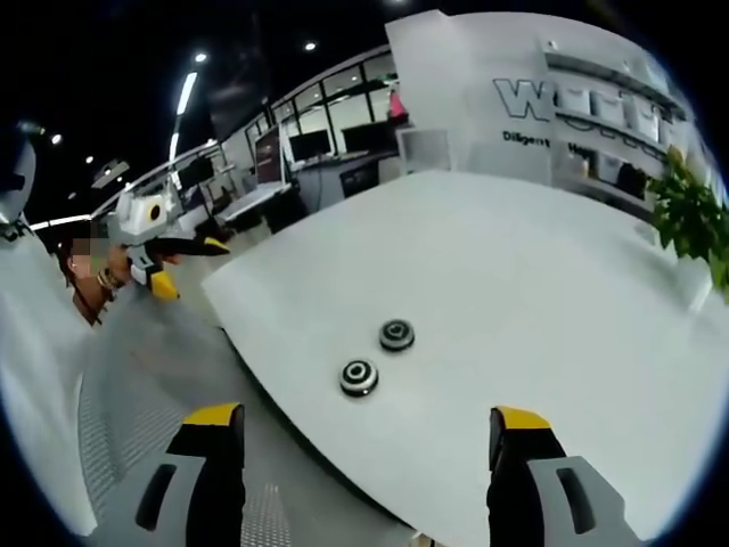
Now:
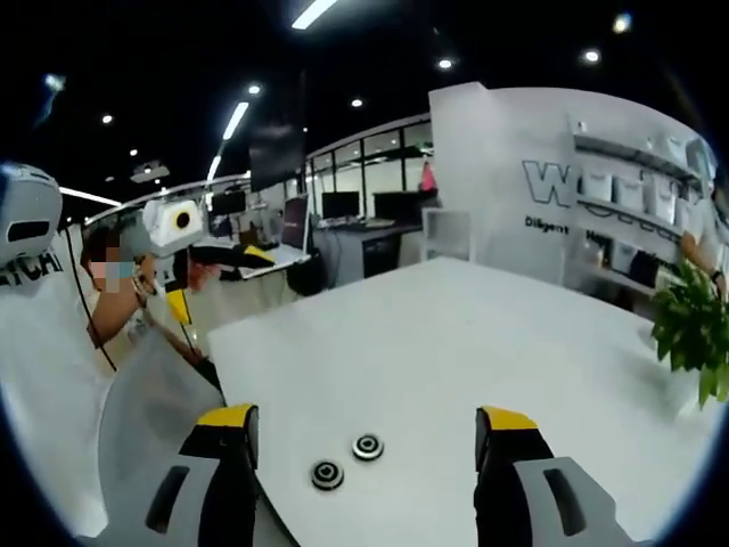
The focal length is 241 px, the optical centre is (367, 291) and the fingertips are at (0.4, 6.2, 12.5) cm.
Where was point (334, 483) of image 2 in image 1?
[367, 385]
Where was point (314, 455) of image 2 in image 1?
[339, 357]
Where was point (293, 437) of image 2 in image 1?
[310, 345]
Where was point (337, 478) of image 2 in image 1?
[370, 377]
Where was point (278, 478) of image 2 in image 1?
[302, 393]
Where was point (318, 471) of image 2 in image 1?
[347, 372]
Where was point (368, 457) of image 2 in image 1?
[399, 346]
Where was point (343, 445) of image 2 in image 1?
[368, 338]
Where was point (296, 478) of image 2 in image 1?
[323, 385]
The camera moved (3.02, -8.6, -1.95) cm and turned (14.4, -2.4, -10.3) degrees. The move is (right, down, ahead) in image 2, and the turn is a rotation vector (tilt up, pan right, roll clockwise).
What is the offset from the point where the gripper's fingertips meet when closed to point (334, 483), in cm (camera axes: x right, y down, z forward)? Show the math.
Same point in image 1: (367, 385)
Lens distortion: too large to triangulate
Estimated depth ≈ 22.4 cm
Right of the camera ≈ -4.1 cm
Down from the camera ≈ 23.6 cm
Offset = (right, down, depth) − fingertips = (-4.1, 23.6, 22.4) − (0.4, 6.2, 12.5) = (-4.5, 17.4, 9.9) cm
Between the fingers? no
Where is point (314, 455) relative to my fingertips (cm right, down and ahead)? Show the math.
Same point in image 1: (339, 357)
Lens distortion: too large to triangulate
Estimated depth ≈ 27.7 cm
Right of the camera ≈ -7.4 cm
Down from the camera ≈ 23.1 cm
Offset = (right, down, depth) − fingertips = (-7.4, 23.1, 27.7) − (0.4, 6.2, 12.5) = (-7.8, 16.9, 15.2) cm
Between the fingers? no
